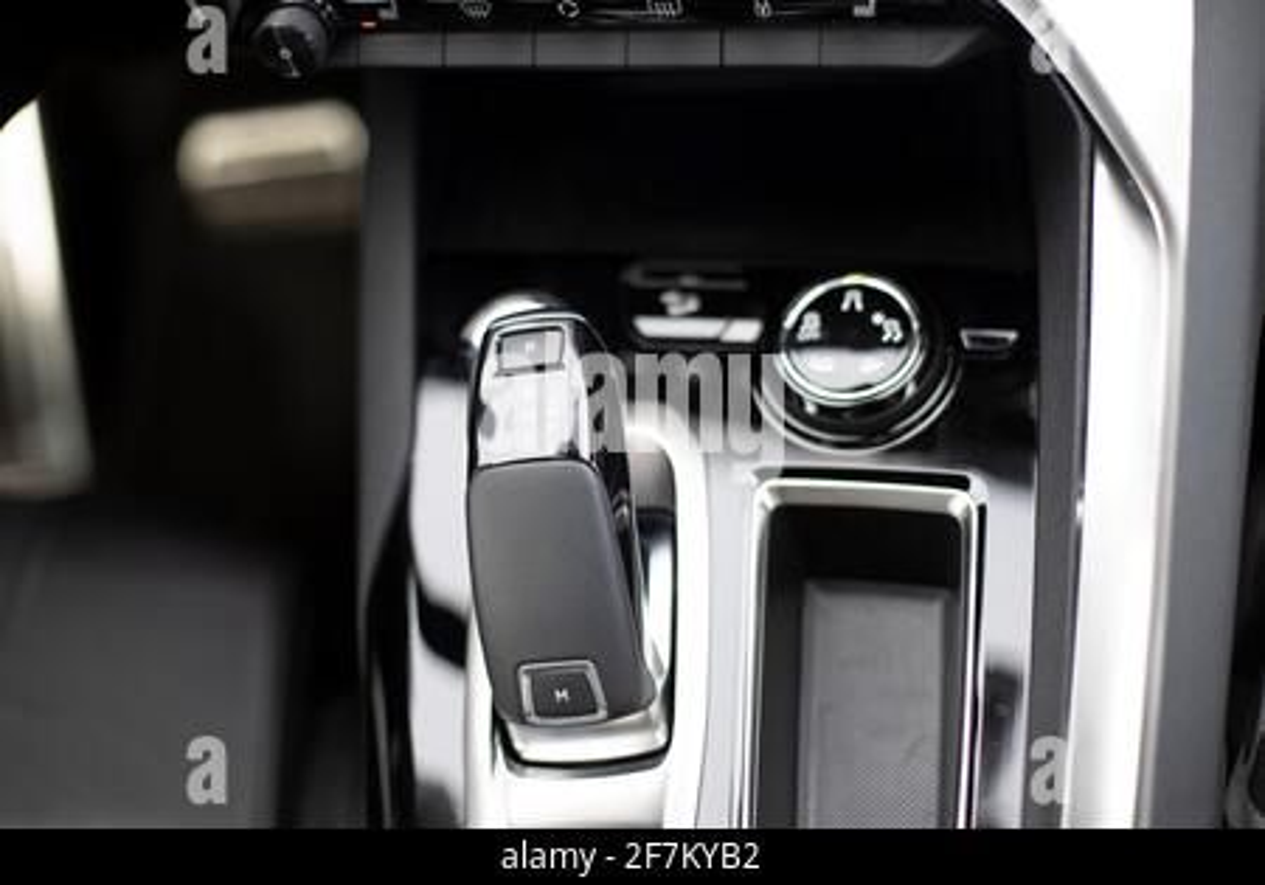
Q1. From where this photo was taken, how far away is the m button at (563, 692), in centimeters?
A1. 61.2

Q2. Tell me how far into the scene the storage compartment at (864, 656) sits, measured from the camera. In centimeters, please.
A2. 68.3

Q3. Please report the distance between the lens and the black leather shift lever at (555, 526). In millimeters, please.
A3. 598

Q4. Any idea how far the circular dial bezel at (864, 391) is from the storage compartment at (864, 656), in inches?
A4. 3.0

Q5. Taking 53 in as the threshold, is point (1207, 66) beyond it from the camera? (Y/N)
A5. N

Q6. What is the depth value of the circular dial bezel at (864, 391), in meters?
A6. 0.664

